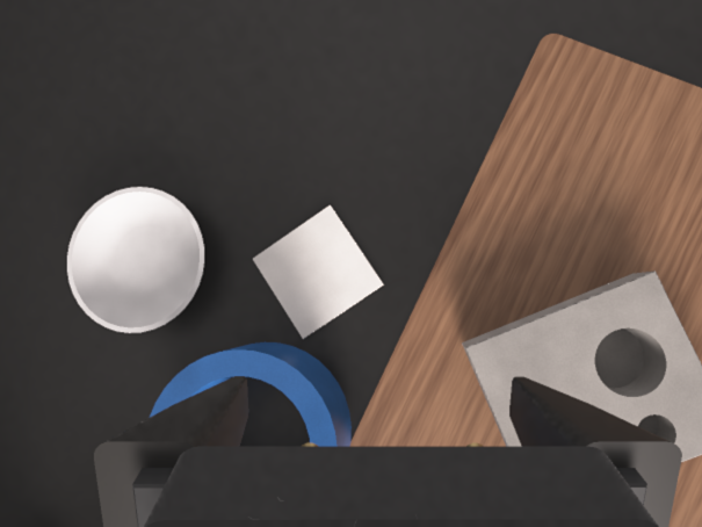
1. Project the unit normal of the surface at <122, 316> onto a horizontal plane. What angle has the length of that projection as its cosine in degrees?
42
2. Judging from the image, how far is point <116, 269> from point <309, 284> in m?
0.126
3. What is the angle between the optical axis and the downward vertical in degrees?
9
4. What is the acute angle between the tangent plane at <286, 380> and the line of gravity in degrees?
90
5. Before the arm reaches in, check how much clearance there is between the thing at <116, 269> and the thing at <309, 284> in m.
0.029
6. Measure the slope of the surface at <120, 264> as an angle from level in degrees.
0
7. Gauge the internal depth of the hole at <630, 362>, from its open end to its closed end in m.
0.027
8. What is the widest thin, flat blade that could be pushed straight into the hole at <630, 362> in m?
0.035
